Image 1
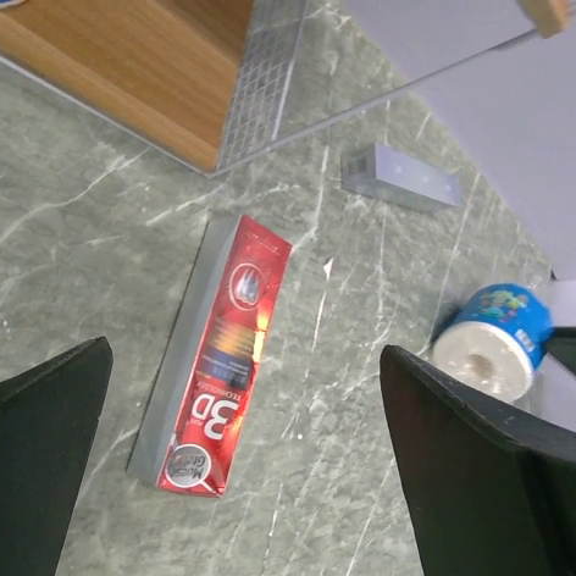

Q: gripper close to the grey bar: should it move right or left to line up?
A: Right.
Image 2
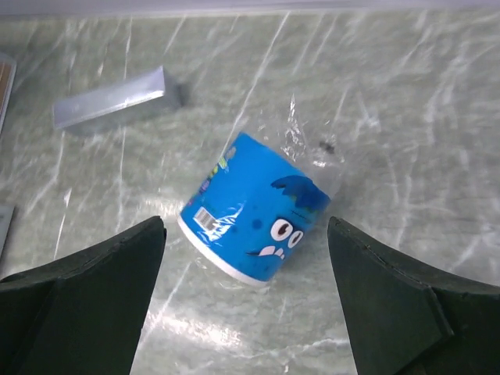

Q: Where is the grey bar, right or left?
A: Left.
